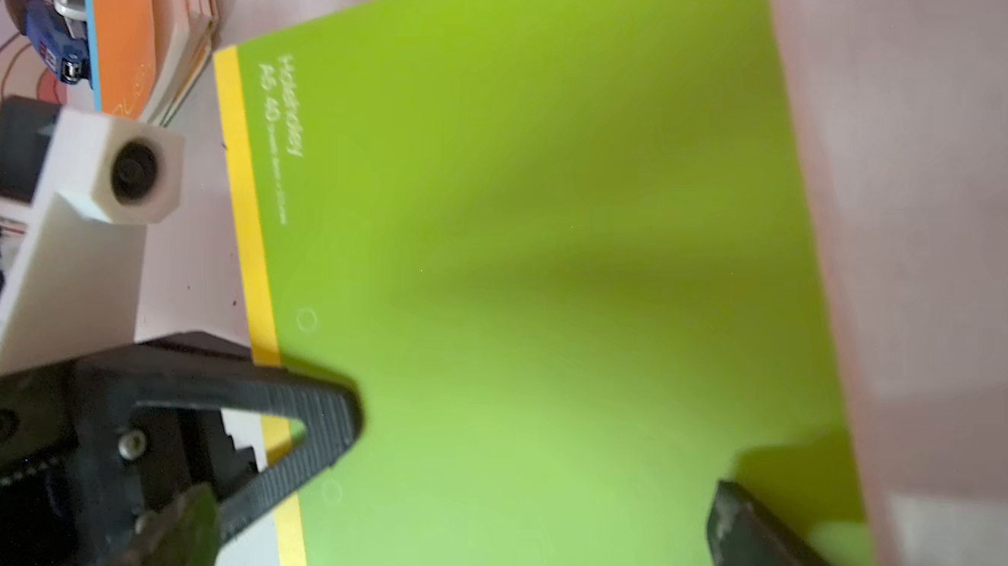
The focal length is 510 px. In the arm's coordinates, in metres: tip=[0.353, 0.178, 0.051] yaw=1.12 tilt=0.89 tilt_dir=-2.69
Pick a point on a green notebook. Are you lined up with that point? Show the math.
Green notebook: at (525, 217)
Where the gripper would land, going straight down: (575, 460)
Offset right in the picture ~ -0.013 m
Offset up in the picture ~ 0.054 m
Picture right, in the arm's axes = (cos(yaw), sin(yaw)) = (cos(1.12), sin(1.12)) = (0.436, 0.900)
Picture up, in the arm's axes = (-sin(yaw), cos(yaw)) = (-0.900, 0.436)
Move = offset right * picture right + offset up * picture up = -0.013 * (0.436, 0.900) + 0.054 * (-0.900, 0.436) = (-0.054, 0.012) m
Goal = tip + move = (0.353, 0.178) + (-0.054, 0.012) = (0.299, 0.190) m
Length of the move = sqrt((-0.054)**2 + 0.012**2) = 0.055 m
Lined up (within 0.02 m)? 0.055 >= 0.02, so no
